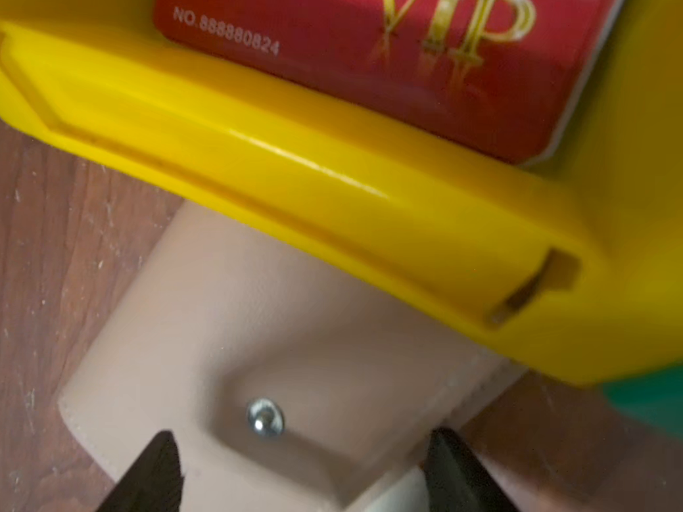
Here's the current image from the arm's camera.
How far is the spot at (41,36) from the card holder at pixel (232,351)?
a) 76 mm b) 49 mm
a
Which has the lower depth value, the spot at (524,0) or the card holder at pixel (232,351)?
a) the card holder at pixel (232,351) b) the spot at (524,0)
b
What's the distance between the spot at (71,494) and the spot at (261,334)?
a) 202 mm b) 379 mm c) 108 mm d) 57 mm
c
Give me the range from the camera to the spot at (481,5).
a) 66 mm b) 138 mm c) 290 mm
a
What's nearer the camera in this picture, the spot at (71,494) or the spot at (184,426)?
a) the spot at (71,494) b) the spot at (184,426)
b
